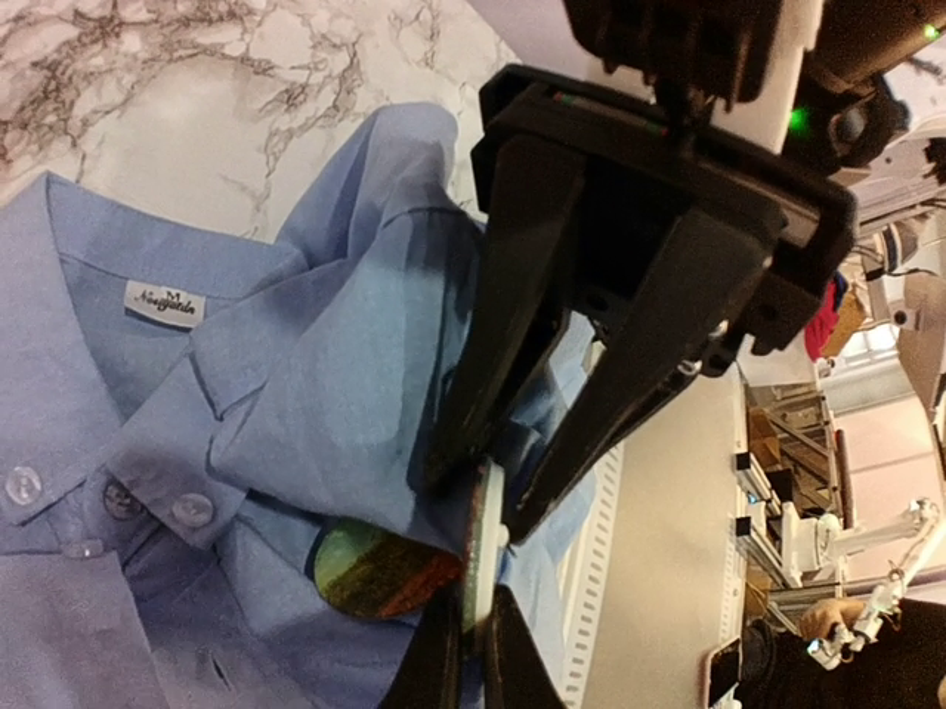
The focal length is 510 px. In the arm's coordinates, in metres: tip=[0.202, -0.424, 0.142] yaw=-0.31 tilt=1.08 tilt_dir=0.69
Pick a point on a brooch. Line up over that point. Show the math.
Brooch: at (481, 547)
Spot straight below the gripper: (241, 565)
Gap right in the picture ≈ -0.012 m, after correcting for the viewing angle (in raw pixels, the point is right of the landing spot)
Gap up in the picture ≈ 0.013 m
Picture right, in the arm's axes = (cos(yaw), sin(yaw)) = (cos(-0.31), sin(-0.31)) = (0.952, -0.305)
Picture up, in the arm's axes = (-sin(yaw), cos(yaw)) = (0.305, 0.952)
Move = gap right · picture right + gap up · picture up = -0.012 · (0.952, -0.305) + 0.013 · (0.305, 0.952) = (-0.007, 0.016) m
Goal = tip + move = (0.202, -0.424) + (-0.007, 0.016) = (0.195, -0.408) m
Length of the move = √((-0.007)² + 0.016²) = 0.017 m
Lined up before moving (within 0.02 m)? 0.017 < 0.02, so yes
